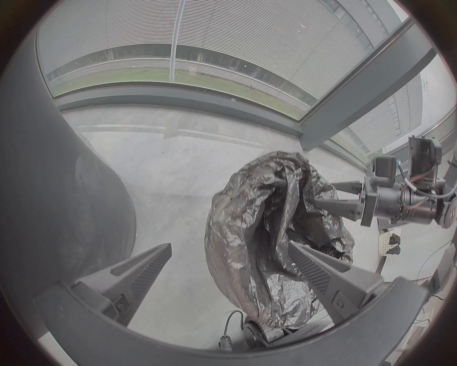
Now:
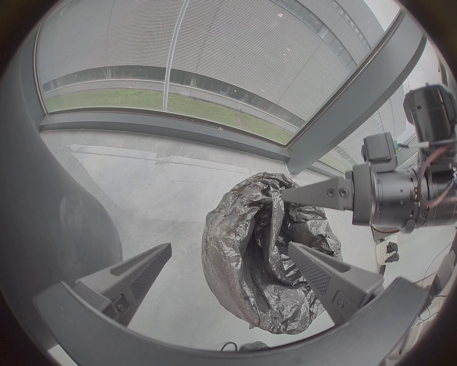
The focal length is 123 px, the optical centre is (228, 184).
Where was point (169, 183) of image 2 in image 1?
[182, 151]
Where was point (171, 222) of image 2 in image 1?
[185, 189]
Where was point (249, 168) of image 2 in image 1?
[261, 141]
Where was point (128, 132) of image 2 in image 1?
[139, 105]
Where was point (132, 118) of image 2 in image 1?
[142, 90]
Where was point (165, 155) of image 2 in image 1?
[177, 125]
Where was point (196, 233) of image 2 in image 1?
[209, 200]
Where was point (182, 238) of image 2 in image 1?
[195, 204]
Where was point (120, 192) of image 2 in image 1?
[134, 161]
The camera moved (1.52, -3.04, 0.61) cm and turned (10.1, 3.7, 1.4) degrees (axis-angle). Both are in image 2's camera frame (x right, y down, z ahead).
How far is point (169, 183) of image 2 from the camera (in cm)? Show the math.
Match in image 1: (182, 151)
Lens distortion: small
With the camera's turn undone = (182, 151) rotated by (-10.1, -3.7, -1.4) degrees = (174, 174)
Parallax in y = 174 - 183 = -9 px, too small to triangulate
Depth by eye ≈ 36.3 cm
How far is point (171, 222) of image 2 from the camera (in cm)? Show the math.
Match in image 1: (185, 189)
Lens distortion: too large to triangulate
Depth by eye ≈ 31.3 cm
